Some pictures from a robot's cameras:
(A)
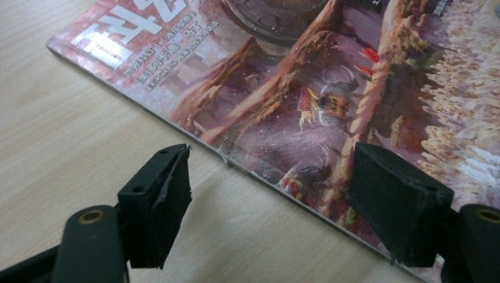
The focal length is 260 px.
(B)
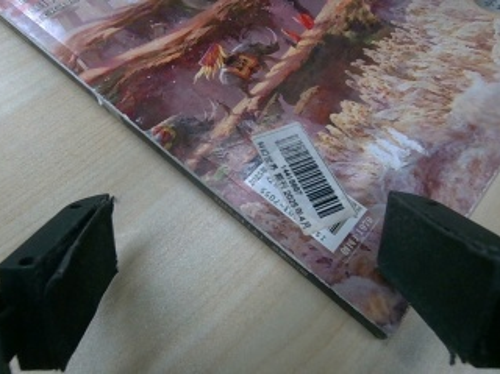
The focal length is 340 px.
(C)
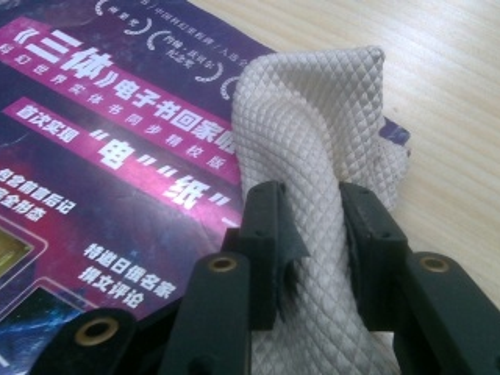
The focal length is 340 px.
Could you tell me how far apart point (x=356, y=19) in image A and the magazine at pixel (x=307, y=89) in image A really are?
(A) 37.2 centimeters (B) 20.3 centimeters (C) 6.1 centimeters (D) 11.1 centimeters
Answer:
(C)
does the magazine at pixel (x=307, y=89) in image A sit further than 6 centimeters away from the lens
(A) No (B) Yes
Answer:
(B)
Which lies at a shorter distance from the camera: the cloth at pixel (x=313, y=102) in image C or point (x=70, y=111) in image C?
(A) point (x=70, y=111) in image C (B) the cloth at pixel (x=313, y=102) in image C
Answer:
(B)
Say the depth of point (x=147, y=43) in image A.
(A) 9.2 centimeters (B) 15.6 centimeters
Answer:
(B)
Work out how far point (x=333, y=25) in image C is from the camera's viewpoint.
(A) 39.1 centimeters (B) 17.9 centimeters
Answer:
(B)
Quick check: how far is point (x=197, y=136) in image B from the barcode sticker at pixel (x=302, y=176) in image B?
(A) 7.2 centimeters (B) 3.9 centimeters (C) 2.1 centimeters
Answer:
(B)
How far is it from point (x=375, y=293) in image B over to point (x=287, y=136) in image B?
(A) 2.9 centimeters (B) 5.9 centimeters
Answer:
(B)
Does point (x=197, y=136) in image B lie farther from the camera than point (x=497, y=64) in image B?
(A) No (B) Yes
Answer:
(A)
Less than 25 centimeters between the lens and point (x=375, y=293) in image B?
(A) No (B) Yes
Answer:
(B)
